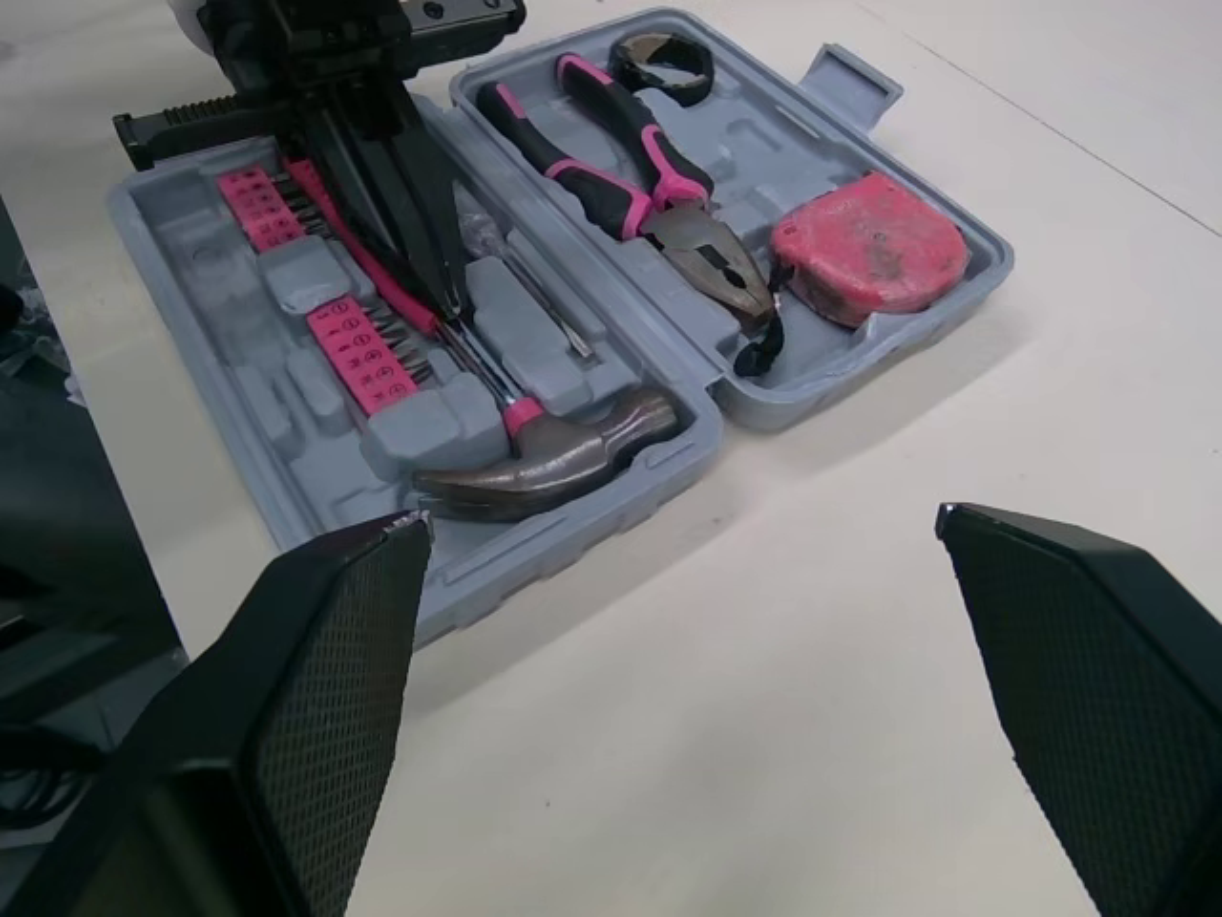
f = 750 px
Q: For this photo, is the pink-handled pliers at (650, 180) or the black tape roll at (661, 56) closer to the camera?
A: the pink-handled pliers
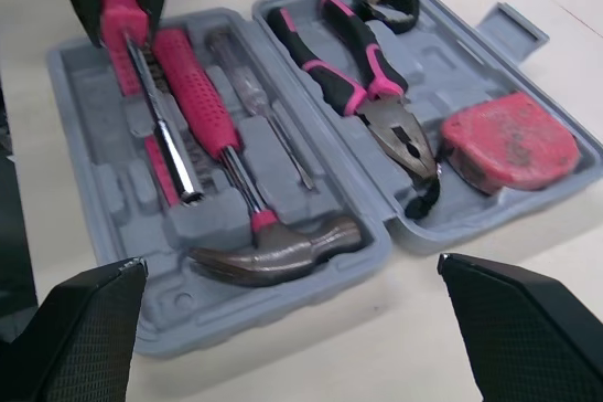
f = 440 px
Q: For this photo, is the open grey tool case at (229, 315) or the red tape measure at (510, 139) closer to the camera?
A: the open grey tool case
